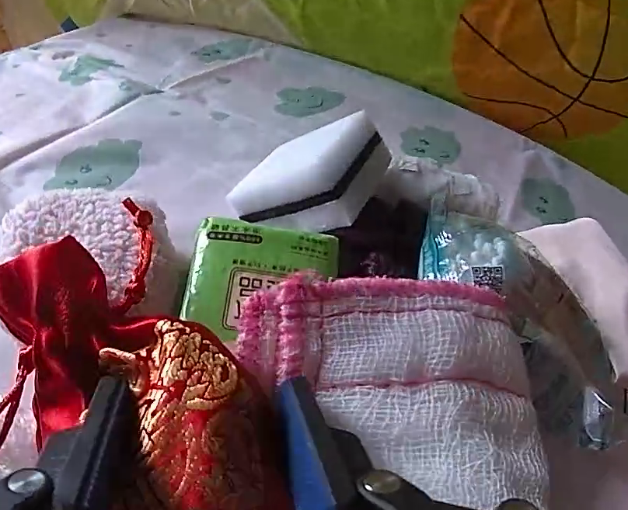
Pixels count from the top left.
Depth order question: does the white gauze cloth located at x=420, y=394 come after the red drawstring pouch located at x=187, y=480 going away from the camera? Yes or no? Yes.
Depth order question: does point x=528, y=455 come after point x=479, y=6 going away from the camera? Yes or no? No.
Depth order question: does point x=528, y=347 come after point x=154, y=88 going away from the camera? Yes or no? No.
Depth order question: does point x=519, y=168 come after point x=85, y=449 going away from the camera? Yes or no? Yes.
